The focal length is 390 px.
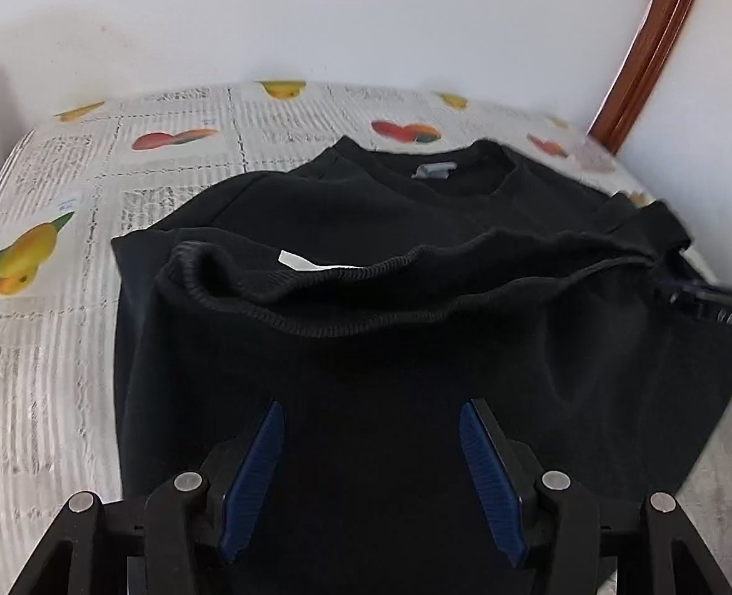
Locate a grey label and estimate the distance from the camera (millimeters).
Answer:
[434,169], 312 millimeters

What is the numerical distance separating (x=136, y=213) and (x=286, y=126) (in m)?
0.171

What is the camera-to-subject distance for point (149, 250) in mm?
168

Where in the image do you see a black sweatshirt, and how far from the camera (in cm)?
(378, 349), 17.4 cm

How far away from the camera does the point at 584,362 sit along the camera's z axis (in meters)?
0.203

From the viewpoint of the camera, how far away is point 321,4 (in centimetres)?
33.9

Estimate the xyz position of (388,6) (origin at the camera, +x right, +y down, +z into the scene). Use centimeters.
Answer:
(2.6, -35.2, 36.4)

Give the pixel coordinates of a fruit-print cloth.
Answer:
(34, 349)

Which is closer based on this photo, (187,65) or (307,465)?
(307,465)

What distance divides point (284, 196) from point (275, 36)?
0.860 ft

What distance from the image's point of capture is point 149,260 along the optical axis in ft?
0.540

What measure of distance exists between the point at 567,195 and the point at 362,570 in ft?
1.268

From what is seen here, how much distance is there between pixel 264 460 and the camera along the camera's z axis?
91mm

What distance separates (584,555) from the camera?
0.048m

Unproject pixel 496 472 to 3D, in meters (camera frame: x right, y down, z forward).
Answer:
(0.030, 0.040, 0.078)

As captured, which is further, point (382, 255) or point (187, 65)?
point (187, 65)

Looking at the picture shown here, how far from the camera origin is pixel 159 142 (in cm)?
28.5

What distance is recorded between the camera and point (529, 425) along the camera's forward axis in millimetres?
171

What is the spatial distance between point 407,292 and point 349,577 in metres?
0.126

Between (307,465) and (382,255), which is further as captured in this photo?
(382,255)
